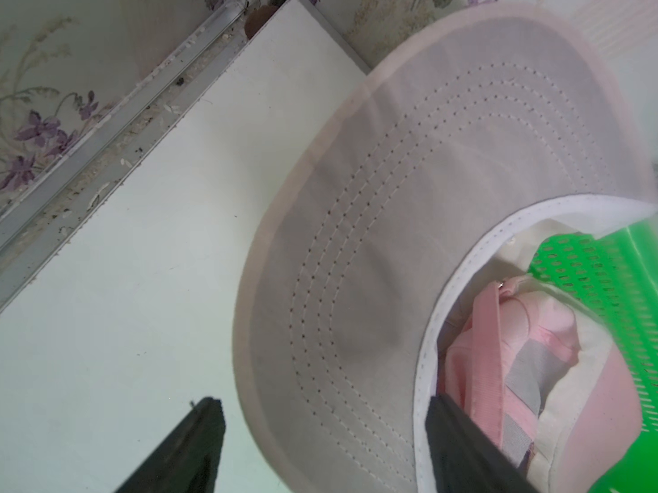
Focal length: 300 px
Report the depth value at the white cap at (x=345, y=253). The depth of the white cap at (x=345, y=253) is 9.9 cm.
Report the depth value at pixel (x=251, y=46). The depth of pixel (x=251, y=46) is 20.1 cm.
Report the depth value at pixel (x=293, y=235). The depth of pixel (x=293, y=235) is 9.0 cm.
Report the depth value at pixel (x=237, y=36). The depth of pixel (x=237, y=36) is 24.3 cm.
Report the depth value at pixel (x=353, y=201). The depth of pixel (x=353, y=201) is 9.8 cm.
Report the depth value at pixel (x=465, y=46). The depth of pixel (x=465, y=46) is 9.8 cm.
